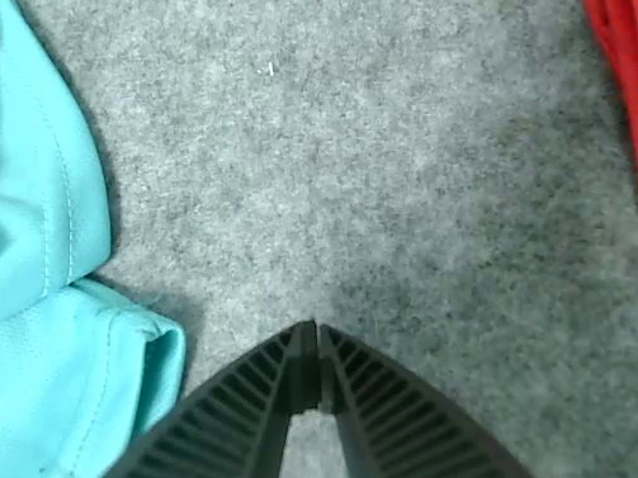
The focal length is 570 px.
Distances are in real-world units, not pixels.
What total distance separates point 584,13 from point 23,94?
154mm

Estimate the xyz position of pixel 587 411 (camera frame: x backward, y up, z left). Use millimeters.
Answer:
(-131, -40, -63)

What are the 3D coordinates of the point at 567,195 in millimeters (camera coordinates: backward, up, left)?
(-139, 11, -62)

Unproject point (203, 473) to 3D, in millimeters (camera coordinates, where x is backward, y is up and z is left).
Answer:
(-84, -34, 16)

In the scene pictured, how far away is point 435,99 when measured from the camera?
15.0cm

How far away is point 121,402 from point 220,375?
0.162 ft

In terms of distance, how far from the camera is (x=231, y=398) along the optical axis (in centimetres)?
10.0

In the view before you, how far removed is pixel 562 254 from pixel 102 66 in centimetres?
13.9

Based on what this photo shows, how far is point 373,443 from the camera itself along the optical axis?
0.285ft

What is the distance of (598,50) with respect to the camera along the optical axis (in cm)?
14.3

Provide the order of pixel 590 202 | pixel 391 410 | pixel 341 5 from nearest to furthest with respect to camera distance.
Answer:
pixel 391 410
pixel 590 202
pixel 341 5

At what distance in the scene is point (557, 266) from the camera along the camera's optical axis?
0.14 metres

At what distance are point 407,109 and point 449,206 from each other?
2.8 cm

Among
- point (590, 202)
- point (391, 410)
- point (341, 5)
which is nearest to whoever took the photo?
point (391, 410)

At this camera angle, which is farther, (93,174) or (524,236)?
(93,174)

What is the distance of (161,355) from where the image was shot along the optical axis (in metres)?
0.15

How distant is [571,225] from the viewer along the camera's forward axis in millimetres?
138

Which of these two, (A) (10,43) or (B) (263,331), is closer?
(B) (263,331)

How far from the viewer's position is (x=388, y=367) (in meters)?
0.10

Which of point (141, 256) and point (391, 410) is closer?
point (391, 410)

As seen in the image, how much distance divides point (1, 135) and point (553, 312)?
15.5 cm

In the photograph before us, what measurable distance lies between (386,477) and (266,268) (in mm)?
80

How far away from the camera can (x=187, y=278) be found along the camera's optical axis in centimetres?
15.7
